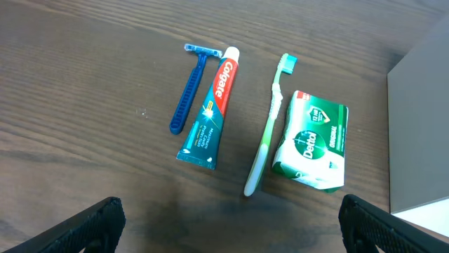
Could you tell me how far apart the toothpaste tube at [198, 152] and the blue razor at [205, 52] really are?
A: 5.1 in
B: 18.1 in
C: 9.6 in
A
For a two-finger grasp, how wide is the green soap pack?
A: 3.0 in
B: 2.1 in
B
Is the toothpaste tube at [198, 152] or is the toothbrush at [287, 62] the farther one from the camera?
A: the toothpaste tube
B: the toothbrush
B
